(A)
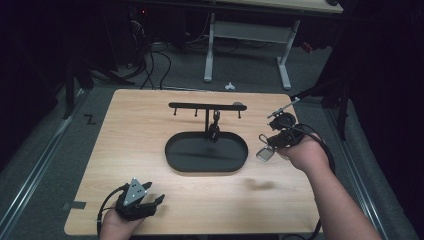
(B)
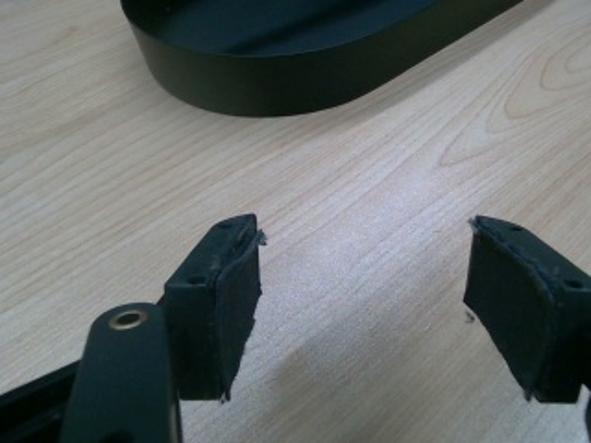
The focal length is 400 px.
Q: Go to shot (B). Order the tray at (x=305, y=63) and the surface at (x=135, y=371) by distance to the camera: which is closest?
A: The surface at (x=135, y=371)
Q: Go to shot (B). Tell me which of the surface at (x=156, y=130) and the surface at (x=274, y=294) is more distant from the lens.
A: The surface at (x=156, y=130)
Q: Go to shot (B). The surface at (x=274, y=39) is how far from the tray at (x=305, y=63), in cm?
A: 6.8 centimeters
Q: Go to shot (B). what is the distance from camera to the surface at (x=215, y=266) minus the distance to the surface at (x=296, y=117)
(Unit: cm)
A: -10.8 centimeters
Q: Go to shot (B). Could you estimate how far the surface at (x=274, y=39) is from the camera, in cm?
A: 22.4 centimeters
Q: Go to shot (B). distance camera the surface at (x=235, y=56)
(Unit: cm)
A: 16.6 centimeters
